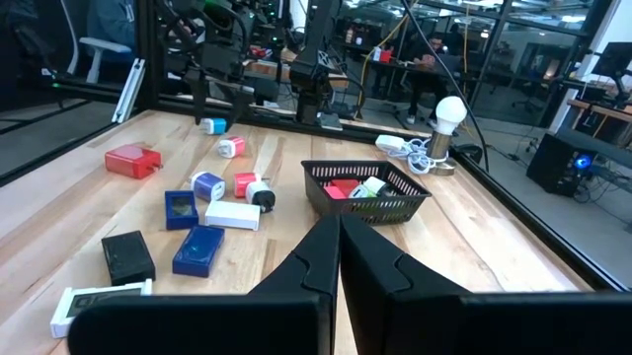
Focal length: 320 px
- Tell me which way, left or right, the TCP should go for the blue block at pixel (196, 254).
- Left.
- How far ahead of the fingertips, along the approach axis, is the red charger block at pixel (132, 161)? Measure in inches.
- About 12.7 in.
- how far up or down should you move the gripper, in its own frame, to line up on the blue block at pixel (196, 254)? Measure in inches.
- 4.8 in down.
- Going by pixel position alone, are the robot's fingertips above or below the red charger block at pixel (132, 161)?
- Below.
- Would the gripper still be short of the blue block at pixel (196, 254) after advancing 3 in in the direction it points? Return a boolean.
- True
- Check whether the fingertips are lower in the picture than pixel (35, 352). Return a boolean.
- False.
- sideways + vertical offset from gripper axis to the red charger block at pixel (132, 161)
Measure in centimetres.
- 26.1 cm to the left / 7.6 cm down.
